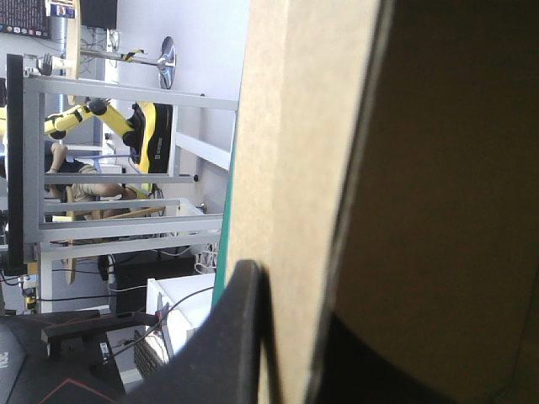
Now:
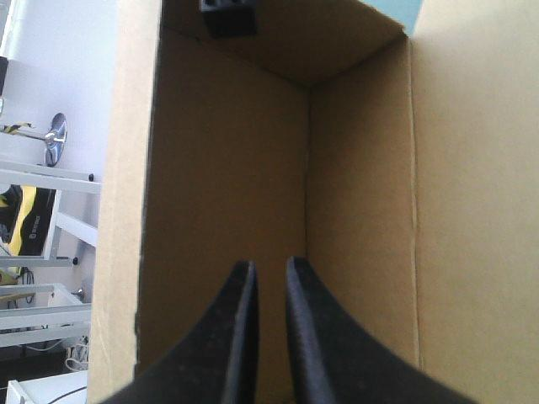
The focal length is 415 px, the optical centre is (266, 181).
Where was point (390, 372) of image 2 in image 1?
on the gripper
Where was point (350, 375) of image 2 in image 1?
on the gripper
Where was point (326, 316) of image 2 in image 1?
on the gripper
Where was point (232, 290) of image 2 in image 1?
on the gripper
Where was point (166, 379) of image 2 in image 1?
on the gripper
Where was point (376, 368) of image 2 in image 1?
on the gripper
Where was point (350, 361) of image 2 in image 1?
on the gripper
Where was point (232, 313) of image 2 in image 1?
on the gripper
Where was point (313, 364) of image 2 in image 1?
on the gripper
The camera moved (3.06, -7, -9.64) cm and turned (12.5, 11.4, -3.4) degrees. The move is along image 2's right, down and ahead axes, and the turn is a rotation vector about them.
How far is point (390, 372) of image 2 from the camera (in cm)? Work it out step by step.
Same point in image 1: it moves with the camera, so can't triangulate
Depth by eye: about 6.5 cm
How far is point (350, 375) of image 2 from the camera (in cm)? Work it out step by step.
Same point in image 1: it moves with the camera, so can't triangulate
Depth by eye: about 6.5 cm
